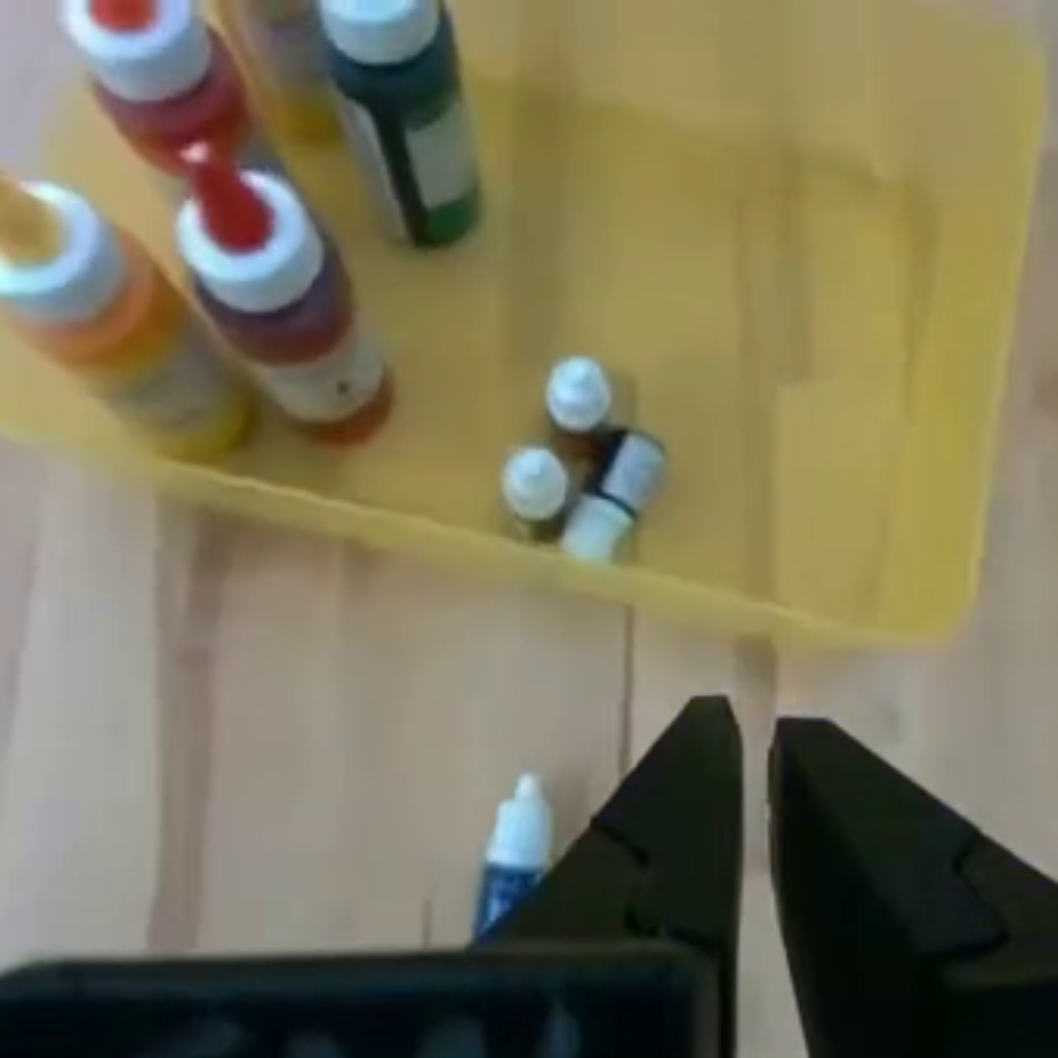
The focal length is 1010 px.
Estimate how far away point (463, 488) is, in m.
0.31
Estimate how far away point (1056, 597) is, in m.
0.32
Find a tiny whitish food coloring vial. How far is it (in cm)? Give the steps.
Pixel: (613, 500)
Opposite edges: (582, 557), (648, 437)
Size in pixels = √((648 - 582)² + (557 - 437)²) = 137 px
Real size ≈ 4.0 cm
Depth = focal length · real size / size in pixels = 1010 · 4.0 / 137 = 29.5 cm
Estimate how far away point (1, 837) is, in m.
0.28
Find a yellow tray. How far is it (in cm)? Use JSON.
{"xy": [766, 154], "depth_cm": 34.6}
